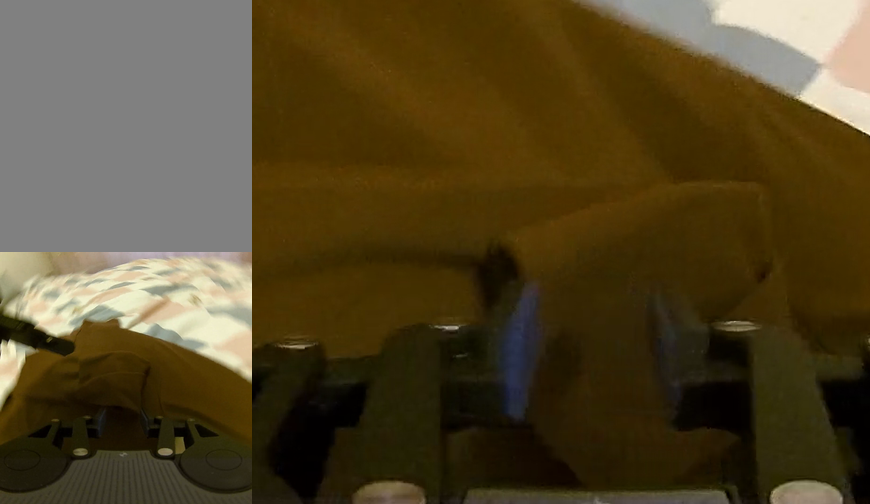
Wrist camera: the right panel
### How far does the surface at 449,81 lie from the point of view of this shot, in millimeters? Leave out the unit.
215

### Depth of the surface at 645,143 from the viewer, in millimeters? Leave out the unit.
257

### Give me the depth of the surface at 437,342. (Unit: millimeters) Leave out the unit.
106

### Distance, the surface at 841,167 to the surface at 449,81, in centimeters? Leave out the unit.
19.3

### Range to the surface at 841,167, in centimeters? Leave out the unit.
31.2

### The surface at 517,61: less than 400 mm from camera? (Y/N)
Y

